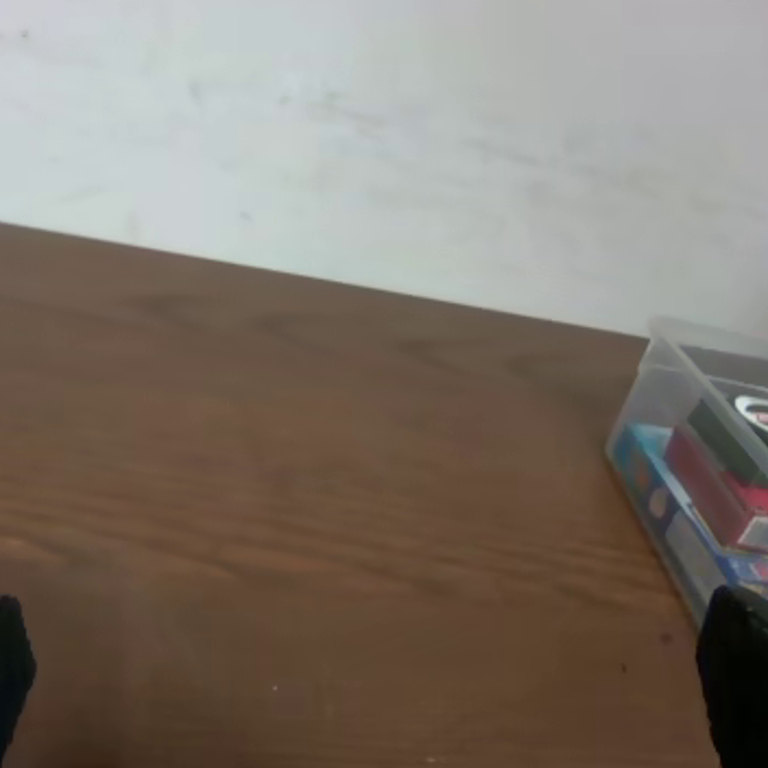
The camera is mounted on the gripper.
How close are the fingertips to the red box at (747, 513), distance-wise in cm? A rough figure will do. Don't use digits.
Thirty-four centimetres
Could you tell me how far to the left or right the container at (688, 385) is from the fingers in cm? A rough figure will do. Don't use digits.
Twenty centimetres to the right
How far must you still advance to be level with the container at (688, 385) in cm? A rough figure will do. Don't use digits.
Twenty-nine centimetres
